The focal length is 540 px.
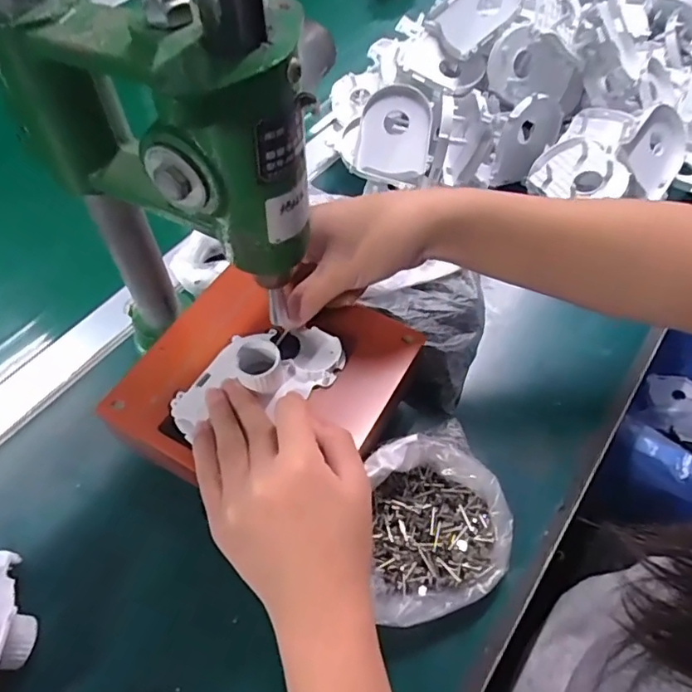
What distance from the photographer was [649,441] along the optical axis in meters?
0.558

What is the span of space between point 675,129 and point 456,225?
1.124ft

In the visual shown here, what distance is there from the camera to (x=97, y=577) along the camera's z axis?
336 millimetres

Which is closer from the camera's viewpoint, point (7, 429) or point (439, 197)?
point (439, 197)

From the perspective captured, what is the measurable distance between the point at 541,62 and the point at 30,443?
54.0 cm

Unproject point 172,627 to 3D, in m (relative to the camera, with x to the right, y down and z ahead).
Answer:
(-0.104, 0.169, 0.325)

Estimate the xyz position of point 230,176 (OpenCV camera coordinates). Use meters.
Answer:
(-0.046, -0.067, 0.214)

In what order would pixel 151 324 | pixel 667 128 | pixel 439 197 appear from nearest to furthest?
pixel 439 197 < pixel 151 324 < pixel 667 128

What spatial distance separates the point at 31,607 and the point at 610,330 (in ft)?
1.454

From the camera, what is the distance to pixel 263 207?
22.5cm

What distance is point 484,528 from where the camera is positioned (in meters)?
0.336

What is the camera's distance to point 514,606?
33.7 cm

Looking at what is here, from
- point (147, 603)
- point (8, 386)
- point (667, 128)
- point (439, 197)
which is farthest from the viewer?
point (667, 128)

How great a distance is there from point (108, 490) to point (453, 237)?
0.928ft

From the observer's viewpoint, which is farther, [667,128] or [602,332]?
[667,128]

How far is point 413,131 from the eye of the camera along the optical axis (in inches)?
19.71

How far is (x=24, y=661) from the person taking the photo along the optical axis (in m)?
0.301

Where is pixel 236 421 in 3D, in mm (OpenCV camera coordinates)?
(-62, 43, 309)

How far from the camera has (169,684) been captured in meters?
0.307

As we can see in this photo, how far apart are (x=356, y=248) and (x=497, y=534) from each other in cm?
19.4

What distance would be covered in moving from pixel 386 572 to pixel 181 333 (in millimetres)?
200

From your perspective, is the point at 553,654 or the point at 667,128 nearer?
the point at 553,654

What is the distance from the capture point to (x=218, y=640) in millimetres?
323
